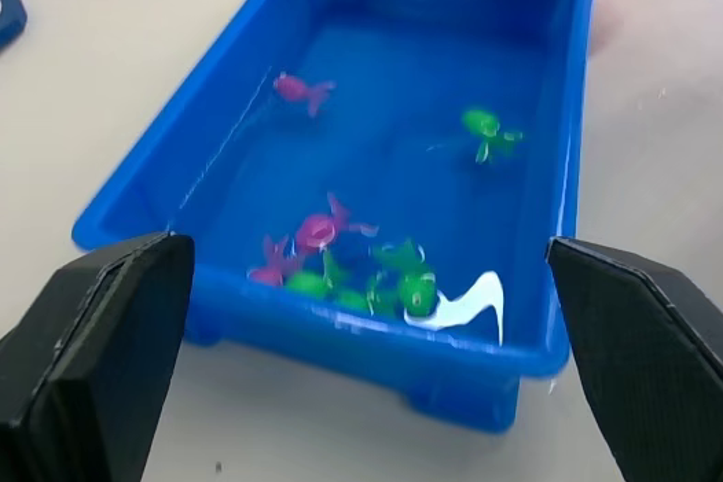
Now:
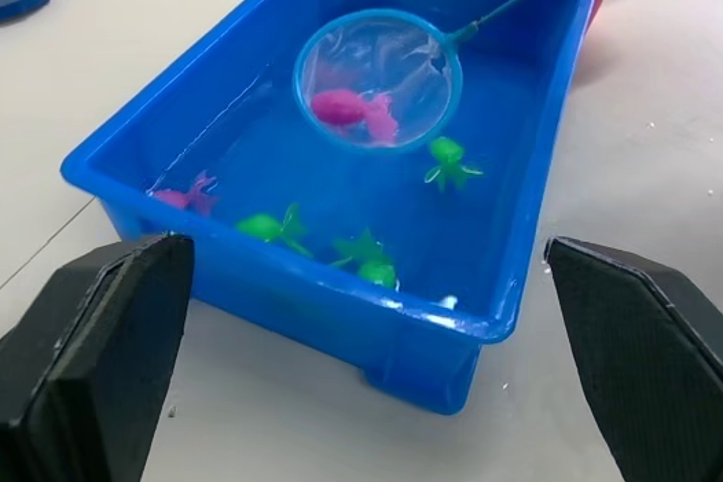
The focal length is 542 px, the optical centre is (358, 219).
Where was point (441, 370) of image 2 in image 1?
[489, 393]
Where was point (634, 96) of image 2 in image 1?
[642, 62]
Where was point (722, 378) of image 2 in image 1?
on the gripper
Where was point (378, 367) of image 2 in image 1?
[421, 392]
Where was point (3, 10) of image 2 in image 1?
out of view
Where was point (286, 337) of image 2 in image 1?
[322, 368]
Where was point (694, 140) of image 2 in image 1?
[710, 103]
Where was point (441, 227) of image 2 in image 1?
[465, 233]
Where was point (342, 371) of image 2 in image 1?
[384, 398]
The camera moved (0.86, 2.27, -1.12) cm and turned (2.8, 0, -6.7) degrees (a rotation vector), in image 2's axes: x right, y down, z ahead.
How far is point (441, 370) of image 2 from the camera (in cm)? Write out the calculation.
Match in image 1: (489, 393)
Lens distortion: small
Corrected for the turn = (489, 393) rotated by (-2.8, 0, 6.7) degrees = (468, 437)
Disparity in y = 437 - 370 = 67 px
Pixels from centre = 437 - 219 = 218 px
Depth = (focal length * move down - pixels from centre * move ahead) / disparity = (542 * 2.27 - 218 * (-1.12)) / 67 = (1230.34 - (-244.16)) / 67 = 1474.5 / 67 = 22.0 cm
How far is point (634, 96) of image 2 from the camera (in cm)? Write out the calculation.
Match in image 1: (642, 62)
Lens distortion: small
Corrected for the turn = (642, 62) rotated by (-2.8, 0, 6.7) degrees = (653, 124)
Disparity in y = 124 - 96 = 28 px
Pixels from centre = 124 - 219 = -95 px
Depth = (focal length * move down - pixels from centre * move ahead) / disparity = (542 * 2.27 - (-95) * (-1.12)) / 28 = (1230.34 - 106.4) / 28 = 1123.94 / 28 = 40.1 cm
